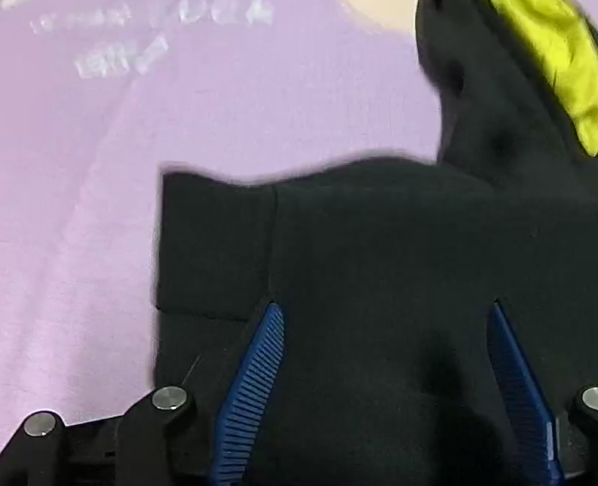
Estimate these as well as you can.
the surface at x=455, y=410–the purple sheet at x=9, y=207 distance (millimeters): 219
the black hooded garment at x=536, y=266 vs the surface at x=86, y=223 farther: surface at x=86, y=223
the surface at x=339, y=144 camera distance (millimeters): 229
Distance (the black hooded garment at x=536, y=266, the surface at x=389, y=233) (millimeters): 59
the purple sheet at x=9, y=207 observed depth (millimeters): 206
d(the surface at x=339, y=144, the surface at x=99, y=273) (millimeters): 130
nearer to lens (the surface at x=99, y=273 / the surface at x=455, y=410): surface at x=455, y=410
